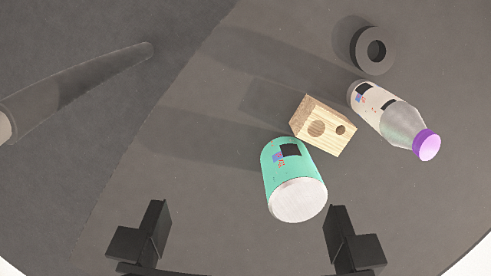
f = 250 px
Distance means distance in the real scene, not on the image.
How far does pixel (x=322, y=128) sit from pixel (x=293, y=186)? 0.097 m
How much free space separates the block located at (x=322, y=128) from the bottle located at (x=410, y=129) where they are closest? 0.015 m
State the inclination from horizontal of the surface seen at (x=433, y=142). 0°
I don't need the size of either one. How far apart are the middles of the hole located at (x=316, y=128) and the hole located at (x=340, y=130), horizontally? 0.035 m
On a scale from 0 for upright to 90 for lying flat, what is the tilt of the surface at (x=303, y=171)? 0°
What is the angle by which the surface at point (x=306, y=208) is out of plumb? 90°
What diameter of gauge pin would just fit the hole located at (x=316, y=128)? 0.025 m
